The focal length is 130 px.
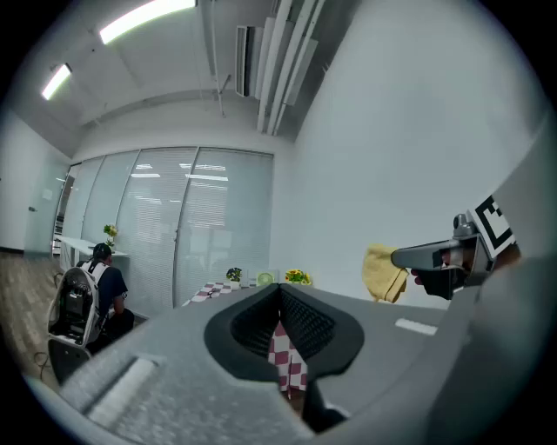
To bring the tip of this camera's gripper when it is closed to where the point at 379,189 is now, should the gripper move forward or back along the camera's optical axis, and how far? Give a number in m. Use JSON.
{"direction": "forward", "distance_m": 0.363}

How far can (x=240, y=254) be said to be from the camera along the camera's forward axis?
1.416 metres

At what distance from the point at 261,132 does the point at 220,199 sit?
1239mm

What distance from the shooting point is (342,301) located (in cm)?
7.2

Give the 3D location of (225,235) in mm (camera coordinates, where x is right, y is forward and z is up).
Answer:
(-604, 1420, -164)

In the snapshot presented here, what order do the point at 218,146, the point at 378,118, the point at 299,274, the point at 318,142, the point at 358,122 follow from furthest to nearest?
the point at 218,146, the point at 318,142, the point at 299,274, the point at 358,122, the point at 378,118

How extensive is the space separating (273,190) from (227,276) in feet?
3.768

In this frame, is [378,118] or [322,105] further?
[322,105]

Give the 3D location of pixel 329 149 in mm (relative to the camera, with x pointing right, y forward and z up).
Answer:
(384, 894, 550)

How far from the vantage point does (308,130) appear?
4.379ft

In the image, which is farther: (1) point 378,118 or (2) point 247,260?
(2) point 247,260

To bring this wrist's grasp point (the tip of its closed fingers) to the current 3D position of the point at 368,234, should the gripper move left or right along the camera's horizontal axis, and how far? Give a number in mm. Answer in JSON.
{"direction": "right", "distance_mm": 387}

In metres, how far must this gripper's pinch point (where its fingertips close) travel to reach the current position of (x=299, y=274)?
0.905

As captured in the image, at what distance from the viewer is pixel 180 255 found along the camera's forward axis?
1.252m

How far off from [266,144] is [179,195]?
137.9 cm

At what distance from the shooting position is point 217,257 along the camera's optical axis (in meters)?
1.348

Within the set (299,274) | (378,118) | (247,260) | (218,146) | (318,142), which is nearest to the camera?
(378,118)

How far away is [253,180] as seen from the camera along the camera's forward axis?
64.52 inches

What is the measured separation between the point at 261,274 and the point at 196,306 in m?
0.916

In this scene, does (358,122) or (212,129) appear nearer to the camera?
(358,122)

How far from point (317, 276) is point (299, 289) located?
87.8 cm

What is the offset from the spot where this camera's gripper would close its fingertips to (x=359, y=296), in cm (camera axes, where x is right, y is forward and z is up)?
(35.6, 37.9, -28.7)

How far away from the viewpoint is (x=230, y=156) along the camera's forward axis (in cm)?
163.8

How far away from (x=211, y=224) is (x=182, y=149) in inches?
48.99

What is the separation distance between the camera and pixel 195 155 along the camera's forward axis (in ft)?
4.951

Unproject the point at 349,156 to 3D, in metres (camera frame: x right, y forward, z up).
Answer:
(0.413, 0.672, 0.382)

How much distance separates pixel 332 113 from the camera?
84.4cm
